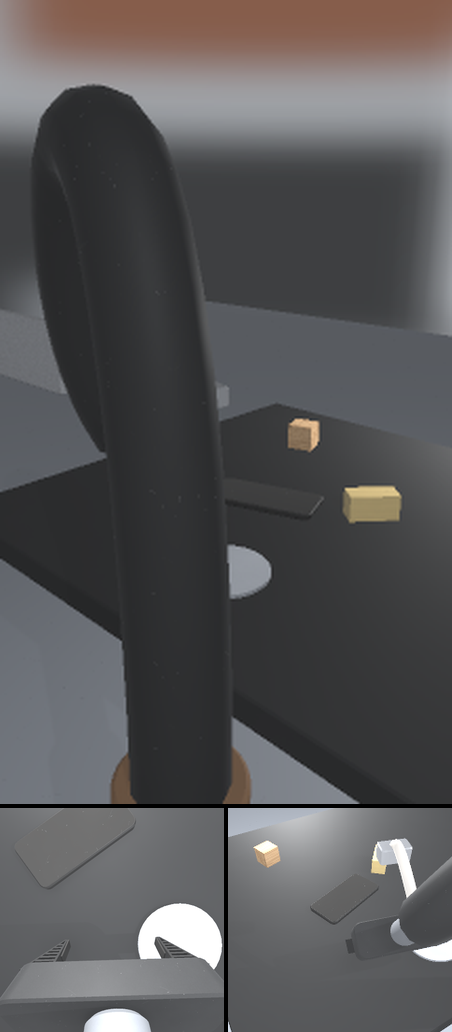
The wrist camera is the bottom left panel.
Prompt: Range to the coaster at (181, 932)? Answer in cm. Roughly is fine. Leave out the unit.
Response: 15

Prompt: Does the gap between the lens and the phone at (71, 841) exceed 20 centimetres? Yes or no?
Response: No.

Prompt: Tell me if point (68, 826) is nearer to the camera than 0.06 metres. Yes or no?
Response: No.

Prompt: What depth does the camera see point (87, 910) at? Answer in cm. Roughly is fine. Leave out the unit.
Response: 16

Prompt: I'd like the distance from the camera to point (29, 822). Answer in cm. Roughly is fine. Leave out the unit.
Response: 16

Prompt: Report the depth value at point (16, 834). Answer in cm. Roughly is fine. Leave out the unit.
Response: 16

